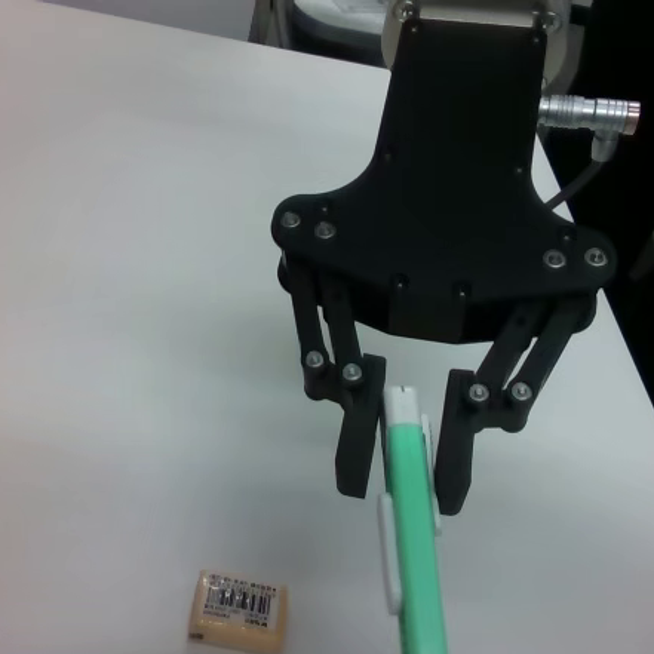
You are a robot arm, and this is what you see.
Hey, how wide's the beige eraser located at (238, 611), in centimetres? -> Roughly 3.3 centimetres
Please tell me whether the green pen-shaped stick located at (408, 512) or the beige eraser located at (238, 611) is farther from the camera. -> The beige eraser
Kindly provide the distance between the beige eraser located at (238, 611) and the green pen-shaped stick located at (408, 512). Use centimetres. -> Roughly 13.0 centimetres
